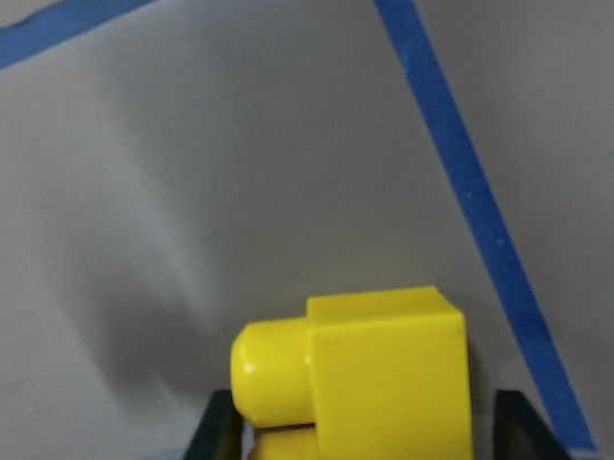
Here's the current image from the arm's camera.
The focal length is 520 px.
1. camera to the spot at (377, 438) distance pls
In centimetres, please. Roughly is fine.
About 13 cm.
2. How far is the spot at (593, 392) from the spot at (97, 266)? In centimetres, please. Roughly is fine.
About 15 cm.
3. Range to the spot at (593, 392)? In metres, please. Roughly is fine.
About 0.16 m.
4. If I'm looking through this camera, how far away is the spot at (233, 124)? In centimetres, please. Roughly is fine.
About 15 cm.
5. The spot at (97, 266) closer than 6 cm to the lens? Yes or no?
No.
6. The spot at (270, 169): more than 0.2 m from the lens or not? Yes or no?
No.
